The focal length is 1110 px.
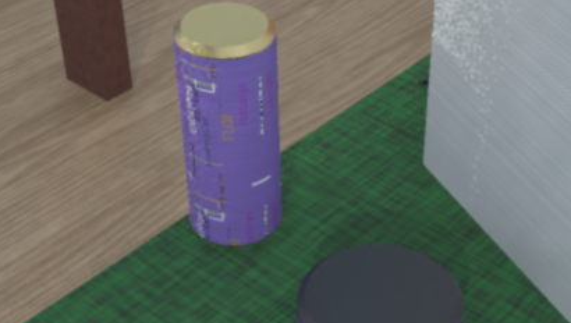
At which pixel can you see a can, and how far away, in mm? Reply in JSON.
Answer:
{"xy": [230, 121], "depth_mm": 584}

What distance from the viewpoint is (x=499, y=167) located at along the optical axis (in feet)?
2.010

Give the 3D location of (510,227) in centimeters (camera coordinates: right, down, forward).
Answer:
(12.7, 3.7, 61.9)

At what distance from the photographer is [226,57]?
22.05 inches

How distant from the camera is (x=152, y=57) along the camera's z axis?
212.9cm

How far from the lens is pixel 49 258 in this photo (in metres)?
1.692

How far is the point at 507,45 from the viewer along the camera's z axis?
57.0 centimetres

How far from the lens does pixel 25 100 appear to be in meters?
2.020

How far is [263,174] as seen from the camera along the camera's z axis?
0.614 metres

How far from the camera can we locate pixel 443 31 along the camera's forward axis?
0.630 meters
